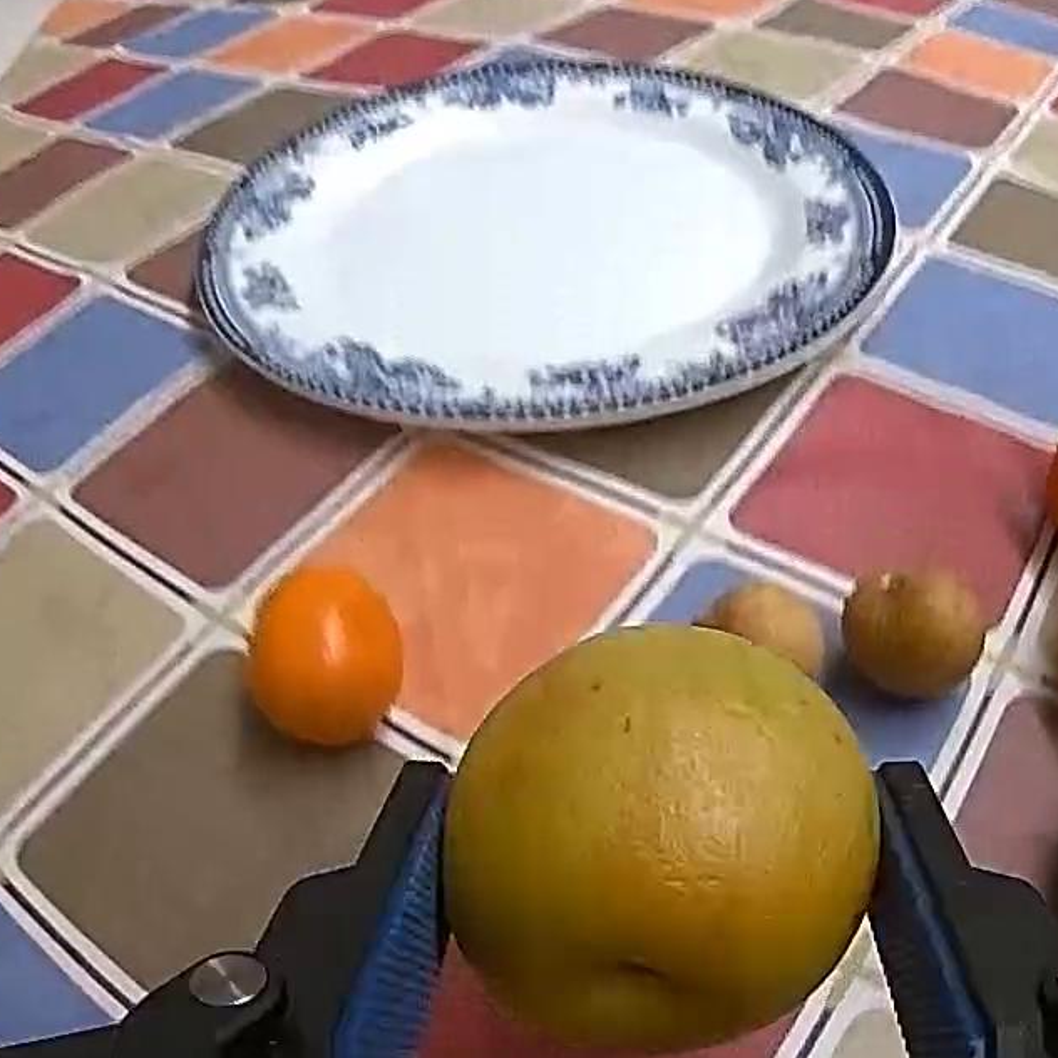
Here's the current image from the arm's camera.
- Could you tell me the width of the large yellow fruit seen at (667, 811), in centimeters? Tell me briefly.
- The large yellow fruit seen at (667, 811): about 4.5 centimeters.
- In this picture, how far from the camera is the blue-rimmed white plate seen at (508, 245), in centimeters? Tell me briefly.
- 31.1 centimeters.
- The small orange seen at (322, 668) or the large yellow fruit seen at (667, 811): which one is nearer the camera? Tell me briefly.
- The large yellow fruit, by the look of it.
